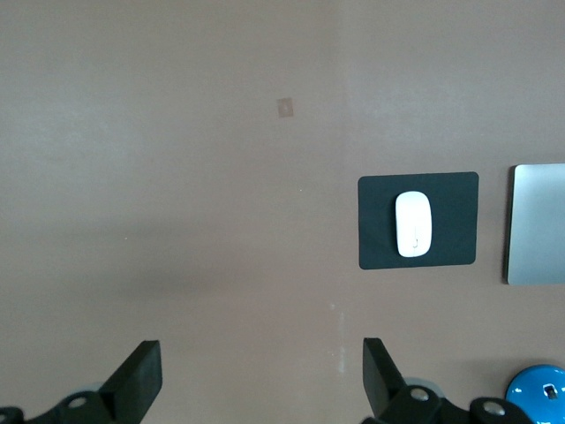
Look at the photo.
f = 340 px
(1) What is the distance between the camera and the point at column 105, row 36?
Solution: About 0.526 m
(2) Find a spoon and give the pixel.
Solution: No spoon in this image
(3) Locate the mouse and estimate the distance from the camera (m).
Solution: column 413, row 224, 0.570 m
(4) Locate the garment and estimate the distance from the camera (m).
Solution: Garment not found
